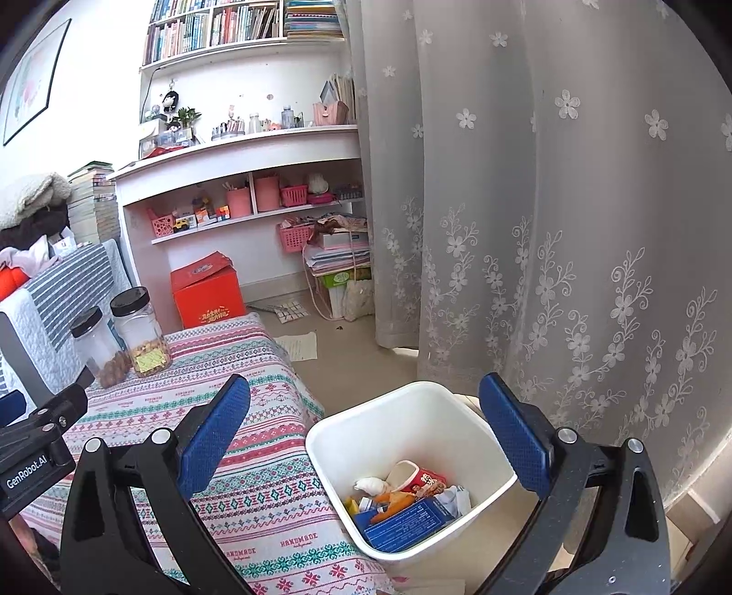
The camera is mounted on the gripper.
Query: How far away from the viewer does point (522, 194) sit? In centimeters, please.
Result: Approximately 42.6 cm
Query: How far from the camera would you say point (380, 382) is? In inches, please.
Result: Approximately 32.0 in
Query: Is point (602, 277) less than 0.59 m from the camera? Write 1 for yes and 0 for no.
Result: 1
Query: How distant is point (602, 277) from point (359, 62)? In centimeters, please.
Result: Approximately 89.7 cm
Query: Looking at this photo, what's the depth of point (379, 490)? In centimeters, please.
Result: Approximately 44.8 cm
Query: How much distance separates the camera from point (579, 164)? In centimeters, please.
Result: Approximately 24.3 cm
